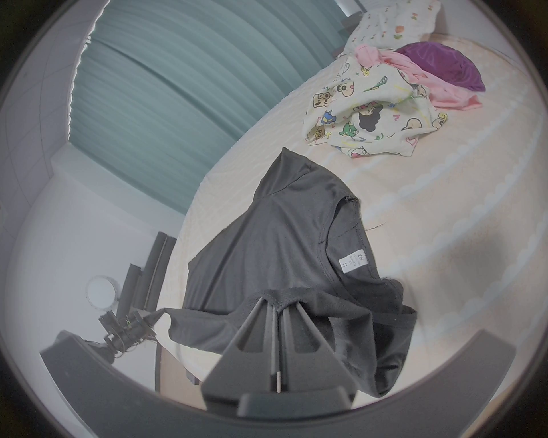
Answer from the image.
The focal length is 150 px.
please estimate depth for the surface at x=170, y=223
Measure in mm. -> Roughly 2175 millimeters.
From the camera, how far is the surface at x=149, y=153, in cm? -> 146.4 centimeters or so.
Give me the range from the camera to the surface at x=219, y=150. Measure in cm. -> Approximately 157.8 centimeters.
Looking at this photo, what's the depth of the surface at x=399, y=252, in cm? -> The surface at x=399, y=252 sits about 13.1 centimeters away.
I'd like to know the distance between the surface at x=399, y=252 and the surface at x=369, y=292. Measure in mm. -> Estimated: 56 millimeters.
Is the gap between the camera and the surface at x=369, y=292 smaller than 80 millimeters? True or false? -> false
